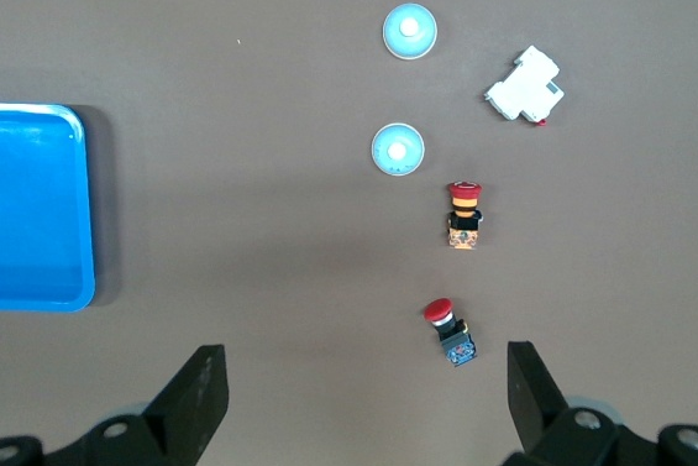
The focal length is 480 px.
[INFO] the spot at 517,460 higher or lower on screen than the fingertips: lower
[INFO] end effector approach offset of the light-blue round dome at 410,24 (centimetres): 40
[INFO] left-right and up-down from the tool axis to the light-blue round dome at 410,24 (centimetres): 3 to the right, then 19 up
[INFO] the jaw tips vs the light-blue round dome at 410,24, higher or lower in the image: lower
